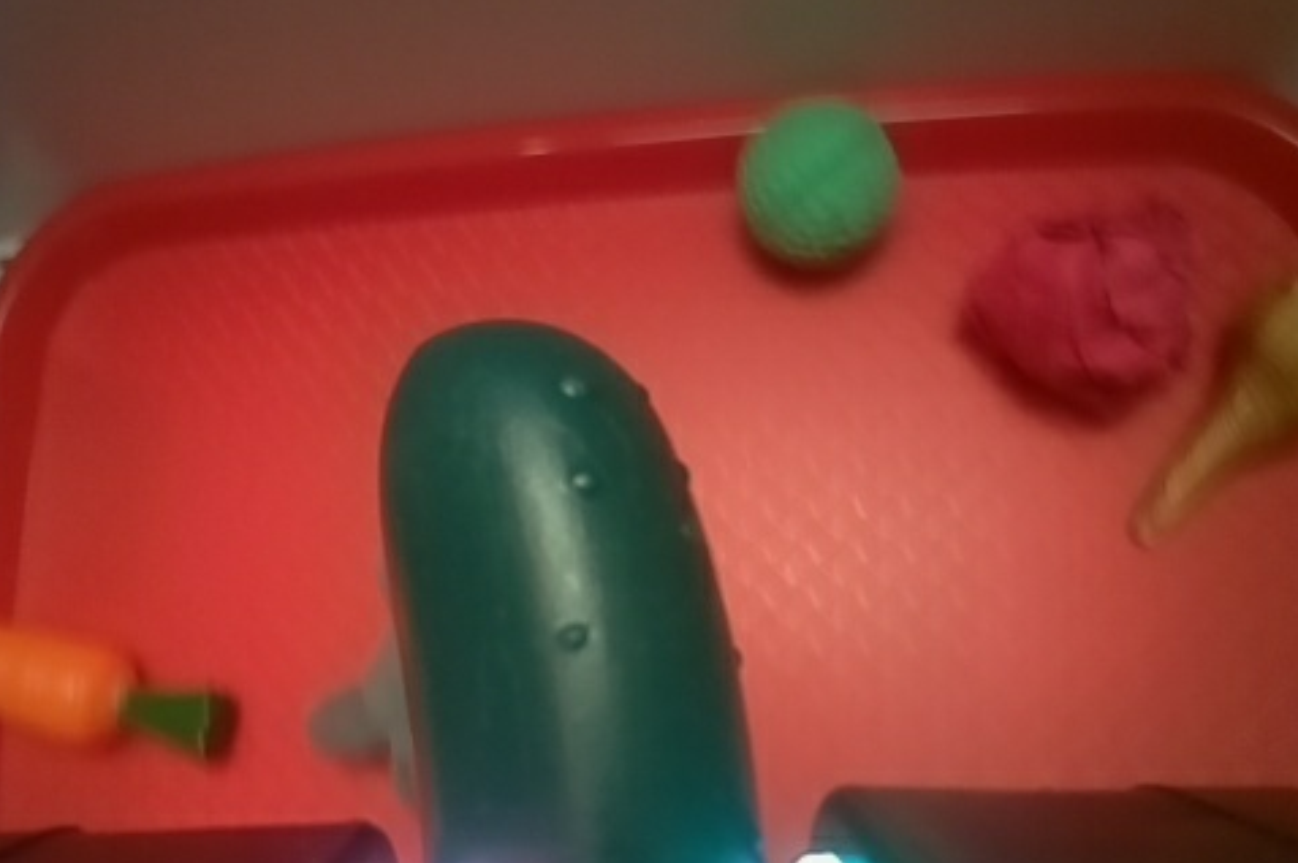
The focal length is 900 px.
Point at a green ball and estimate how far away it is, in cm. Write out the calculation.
Location: (818, 177)
Opposite edges: (763, 129), (873, 238)
Span in pixels = sqrt((873 - 763)^2 + (238 - 129)^2) = 155 px
Real span ≈ 3.8 cm
Distance = focal length * real span / span in pixels = 900 * 3.8 / 155 = 22.1 cm
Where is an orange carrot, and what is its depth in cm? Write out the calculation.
Location: (63, 687)
Opposite edges: (32, 728), (56, 633)
Span in pixels = sqrt((56 - 32)^2 + (728 - 633)^2) = 98 px
Real span ≈ 2.8 cm
Distance = focal length * real span / span in pixels = 900 * 2.8 / 98 = 25.7 cm
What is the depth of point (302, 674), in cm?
25.4
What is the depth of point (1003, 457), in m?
0.223
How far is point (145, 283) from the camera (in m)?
0.282
